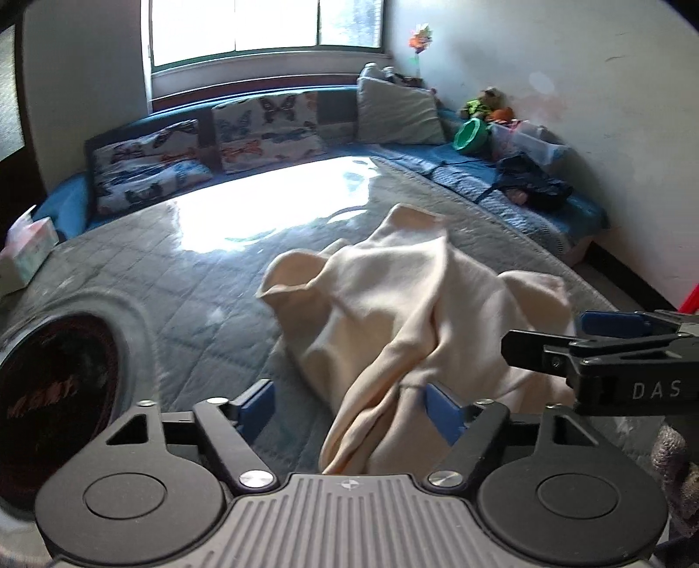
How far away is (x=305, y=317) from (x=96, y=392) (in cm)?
19.7

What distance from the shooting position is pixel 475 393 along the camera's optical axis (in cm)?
18.7

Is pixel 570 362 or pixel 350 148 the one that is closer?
pixel 570 362

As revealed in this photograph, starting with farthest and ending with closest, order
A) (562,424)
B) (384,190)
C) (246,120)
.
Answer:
1. (246,120)
2. (384,190)
3. (562,424)

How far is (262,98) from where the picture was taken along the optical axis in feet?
4.869

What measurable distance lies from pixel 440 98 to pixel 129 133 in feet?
7.233

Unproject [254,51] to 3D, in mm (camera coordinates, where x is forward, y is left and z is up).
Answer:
(1914, 779, 2043)

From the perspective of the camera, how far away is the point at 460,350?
0.657ft

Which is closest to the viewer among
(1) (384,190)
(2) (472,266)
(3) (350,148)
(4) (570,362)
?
(4) (570,362)

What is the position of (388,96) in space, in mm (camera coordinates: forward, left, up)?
(1786, -244, 1372)

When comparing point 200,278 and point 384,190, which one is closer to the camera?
point 200,278

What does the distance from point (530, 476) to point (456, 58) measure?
2.672 metres

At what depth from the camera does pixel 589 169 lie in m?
1.355

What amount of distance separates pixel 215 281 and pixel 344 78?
8.392ft

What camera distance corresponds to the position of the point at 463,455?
6.9 centimetres

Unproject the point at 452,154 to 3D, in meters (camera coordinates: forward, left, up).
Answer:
(1.725, -0.609, 0.912)

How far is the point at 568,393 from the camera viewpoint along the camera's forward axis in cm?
18.8

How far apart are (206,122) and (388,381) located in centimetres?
183.8

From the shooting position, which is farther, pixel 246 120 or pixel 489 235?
pixel 246 120

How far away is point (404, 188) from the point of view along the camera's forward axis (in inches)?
19.60

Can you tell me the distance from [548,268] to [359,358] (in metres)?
0.287

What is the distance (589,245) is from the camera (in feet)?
4.950

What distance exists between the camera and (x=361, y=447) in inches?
6.06
